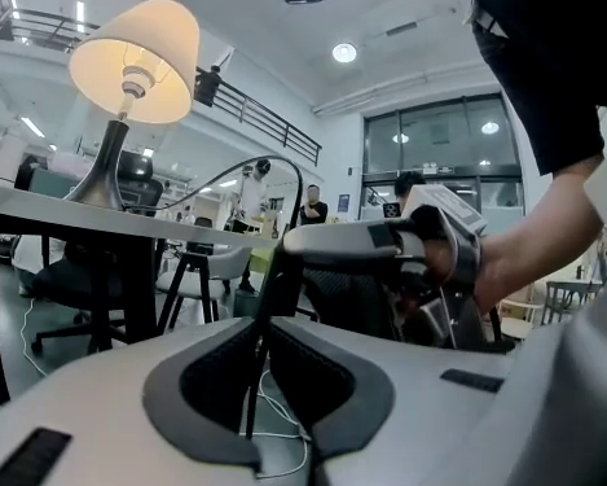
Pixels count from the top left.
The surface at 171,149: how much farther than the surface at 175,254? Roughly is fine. 1.4 m
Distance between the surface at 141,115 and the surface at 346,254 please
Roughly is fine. 0.4 m
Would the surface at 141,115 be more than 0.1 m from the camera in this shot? Yes
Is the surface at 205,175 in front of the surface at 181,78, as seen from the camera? No
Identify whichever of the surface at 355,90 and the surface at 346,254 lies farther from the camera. The surface at 355,90
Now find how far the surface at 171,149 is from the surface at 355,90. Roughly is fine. 4.8 m
